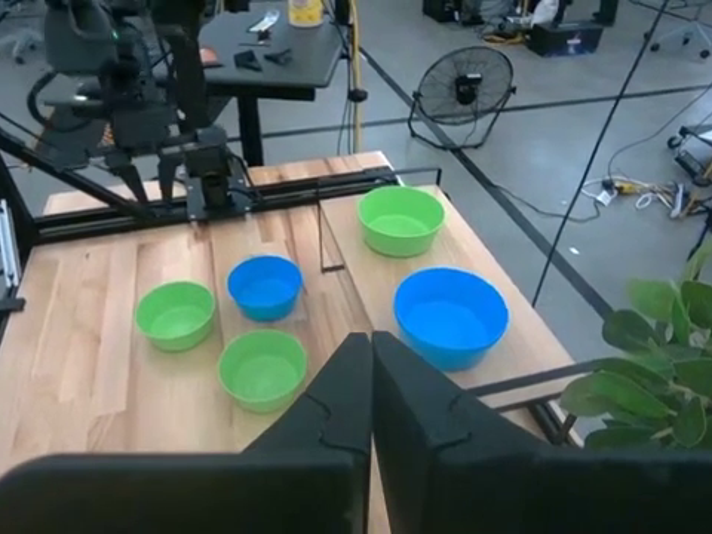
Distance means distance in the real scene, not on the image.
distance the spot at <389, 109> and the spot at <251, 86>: Around 242.0 centimetres
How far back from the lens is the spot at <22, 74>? Around 373.5 centimetres
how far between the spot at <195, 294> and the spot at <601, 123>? Around 332.6 centimetres
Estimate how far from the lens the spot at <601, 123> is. Around 330.1 centimetres
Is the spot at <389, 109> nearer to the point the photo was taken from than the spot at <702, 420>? Nope
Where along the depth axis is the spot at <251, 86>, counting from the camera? Around 114.8 centimetres
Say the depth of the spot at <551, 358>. Around 53.1 centimetres
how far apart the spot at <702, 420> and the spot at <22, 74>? Around 482.5 centimetres
